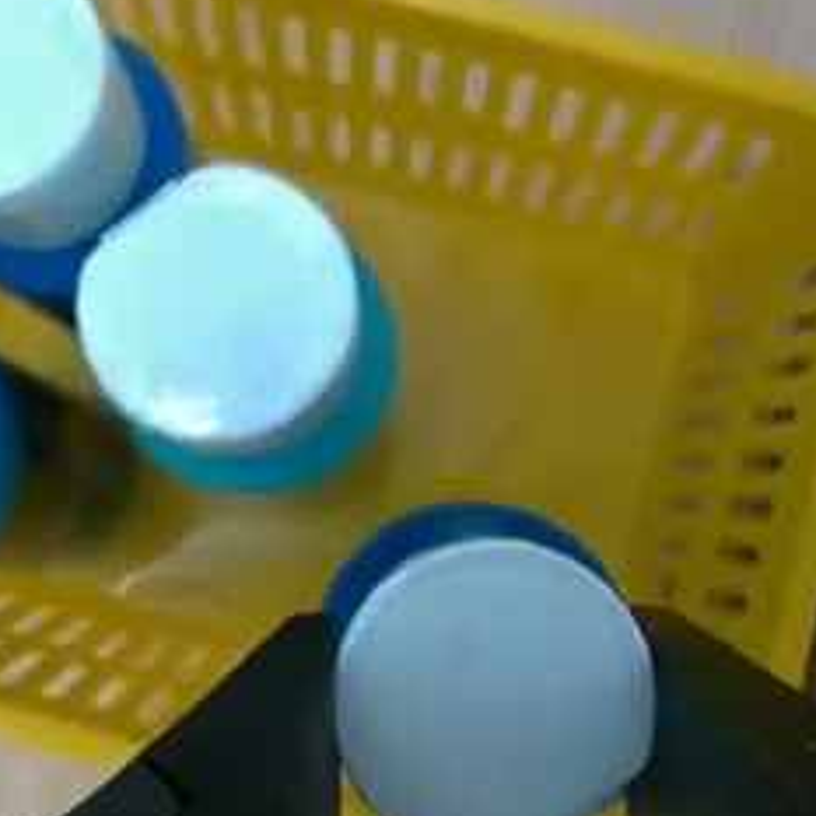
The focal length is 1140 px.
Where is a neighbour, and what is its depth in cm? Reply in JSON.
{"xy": [222, 327], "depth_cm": 10.8}
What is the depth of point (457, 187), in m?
0.199
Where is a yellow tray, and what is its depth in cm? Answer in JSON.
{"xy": [800, 222], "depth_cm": 16.9}
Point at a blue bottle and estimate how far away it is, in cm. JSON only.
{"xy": [485, 674], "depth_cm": 9.3}
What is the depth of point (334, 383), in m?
0.112
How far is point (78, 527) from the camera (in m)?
0.202
